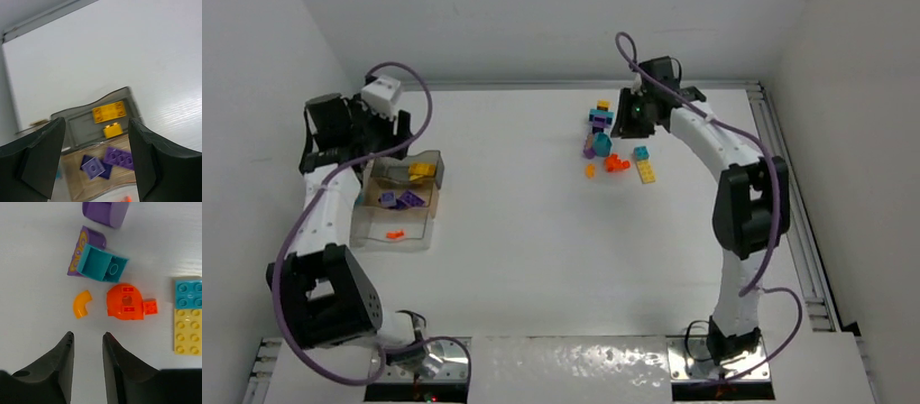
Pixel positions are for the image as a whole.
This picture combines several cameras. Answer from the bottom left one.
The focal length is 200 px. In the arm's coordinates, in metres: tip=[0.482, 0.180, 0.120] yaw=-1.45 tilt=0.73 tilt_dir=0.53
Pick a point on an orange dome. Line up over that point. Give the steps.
Orange dome: pixel (125, 302)
Going straight down, the gripper lands at: (116, 310)
Error right in the image ≈ 0.009 m
Error up in the image ≈ 0.010 m
Image right, in the arm's axes = (cos(yaw), sin(yaw)) = (cos(-1.45), sin(-1.45)) = (0.121, -0.993)
Image up, in the arm's axes = (-sin(yaw), cos(yaw)) = (0.993, 0.121)
Move = error right × image right + error up × image up = 0.009 × (0.121, -0.993) + 0.010 × (0.993, 0.121) = (0.011, -0.008) m
New position = tip + move = (0.482, 0.180) + (0.011, -0.008) = (0.493, 0.172) m
Distance to move = √(0.011² + (-0.008)²) = 0.014 m
Already lined up (within 0.02 m)? 0.014 < 0.02, so yes
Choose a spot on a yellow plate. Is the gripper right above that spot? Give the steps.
Yellow plate: pixel (188, 330)
Going straight down, the gripper lands at: (116, 310)
Error right in the image ≈ 0.085 m
Error up in the image ≈ -0.023 m
Image right, in the arm's axes = (cos(yaw), sin(yaw)) = (cos(-1.45), sin(-1.45)) = (0.121, -0.993)
Image up, in the arm's axes = (-sin(yaw), cos(yaw)) = (0.993, 0.121)
Move = error right × image right + error up × image up = 0.085 × (0.121, -0.993) + (-0.023) × (0.993, 0.121) = (-0.013, -0.087) m
New position = tip + move = (0.482, 0.180) + (-0.013, -0.087) = (0.469, 0.093) m
Distance to move = √((-0.013)² + (-0.087)²) = 0.088 m
Lined up (within 0.02 m)? 0.088 ≥ 0.02, so no
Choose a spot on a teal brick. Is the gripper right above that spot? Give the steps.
Teal brick: pixel (101, 265)
Going straight down, the gripper lands at: (116, 310)
Error right in the image ≈ -0.013 m
Error up in the image ≈ 0.053 m
Image right, in the arm's axes = (cos(yaw), sin(yaw)) = (cos(-1.45), sin(-1.45)) = (0.121, -0.993)
Image up, in the arm's axes = (-sin(yaw), cos(yaw)) = (0.993, 0.121)
Move = error right × image right + error up × image up = -0.013 × (0.121, -0.993) + 0.053 × (0.993, 0.121) = (0.051, 0.019) m
New position = tip + move = (0.482, 0.180) + (0.051, 0.019) = (0.533, 0.199) m
Distance to move = √(0.051² + 0.019²) = 0.054 m
Lined up (within 0.02 m)? 0.054 ≥ 0.02, so no
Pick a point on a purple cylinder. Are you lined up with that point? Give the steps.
Purple cylinder: pixel (104, 206)
Going straight down, the gripper lands at: (116, 310)
Error right in the image ≈ -0.008 m
Error up in the image ≈ 0.114 m
Image right, in the arm's axes = (cos(yaw), sin(yaw)) = (cos(-1.45), sin(-1.45)) = (0.121, -0.993)
Image up, in the arm's axes = (-sin(yaw), cos(yaw)) = (0.993, 0.121)
Move = error right × image right + error up × image up = -0.008 × (0.121, -0.993) + 0.114 × (0.993, 0.121) = (0.112, 0.022) m
New position = tip + move = (0.482, 0.180) + (0.112, 0.022) = (0.594, 0.202) m
Distance to move = √(0.112² + 0.022²) = 0.114 m
Lined up (within 0.02 m)? 0.114 ≥ 0.02, so no
